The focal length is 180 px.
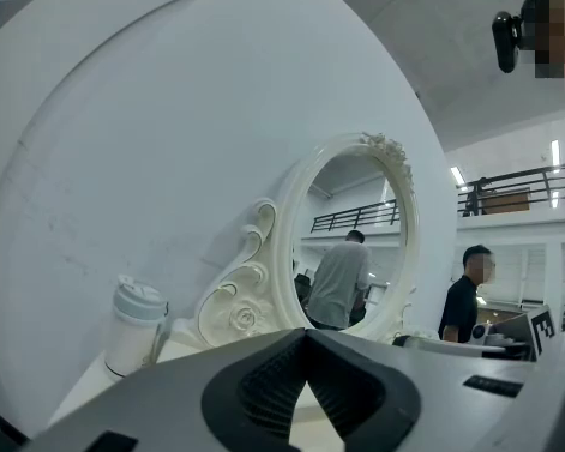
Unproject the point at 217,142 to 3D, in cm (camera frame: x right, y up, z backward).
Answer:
(-15.8, 20.1, -41.2)

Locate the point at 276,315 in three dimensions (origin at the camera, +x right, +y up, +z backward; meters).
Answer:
(-0.017, -0.194, -0.366)

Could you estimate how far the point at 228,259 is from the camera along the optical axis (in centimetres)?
39.6

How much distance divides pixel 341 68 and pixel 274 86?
1.232 ft

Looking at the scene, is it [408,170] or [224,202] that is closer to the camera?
[224,202]

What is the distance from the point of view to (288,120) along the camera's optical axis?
0.484 metres

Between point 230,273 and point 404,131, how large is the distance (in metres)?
0.987

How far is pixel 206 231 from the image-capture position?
387mm

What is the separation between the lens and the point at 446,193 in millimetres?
884

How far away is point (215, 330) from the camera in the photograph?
31.8 centimetres

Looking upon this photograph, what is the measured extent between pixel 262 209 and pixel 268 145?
19.7cm

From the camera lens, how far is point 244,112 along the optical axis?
0.441m

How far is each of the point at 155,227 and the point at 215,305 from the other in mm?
203

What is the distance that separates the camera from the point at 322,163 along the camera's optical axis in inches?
17.15

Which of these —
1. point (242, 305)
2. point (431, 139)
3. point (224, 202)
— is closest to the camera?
point (242, 305)

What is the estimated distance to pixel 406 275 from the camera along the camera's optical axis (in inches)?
21.59

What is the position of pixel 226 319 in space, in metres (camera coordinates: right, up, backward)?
(-0.112, -0.178, -0.321)

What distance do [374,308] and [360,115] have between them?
719 mm

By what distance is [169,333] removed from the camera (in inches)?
11.57

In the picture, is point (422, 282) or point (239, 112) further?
point (422, 282)

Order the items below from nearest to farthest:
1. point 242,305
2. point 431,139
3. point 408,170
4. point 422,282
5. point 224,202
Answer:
point 242,305
point 224,202
point 408,170
point 422,282
point 431,139

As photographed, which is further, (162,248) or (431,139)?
(431,139)

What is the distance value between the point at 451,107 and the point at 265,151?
17.070 feet
